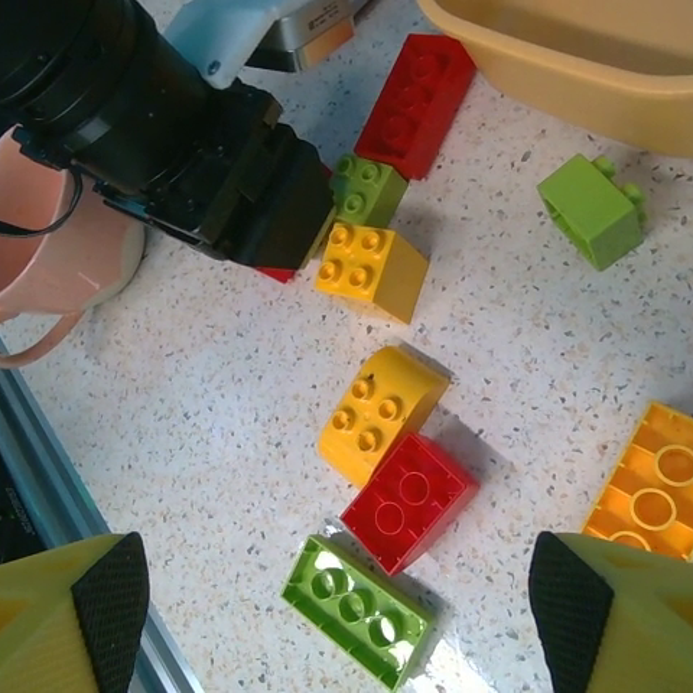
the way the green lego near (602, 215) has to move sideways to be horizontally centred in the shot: left.
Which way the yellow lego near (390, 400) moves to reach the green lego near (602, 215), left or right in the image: right.
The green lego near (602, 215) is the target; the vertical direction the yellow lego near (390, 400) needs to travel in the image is up.
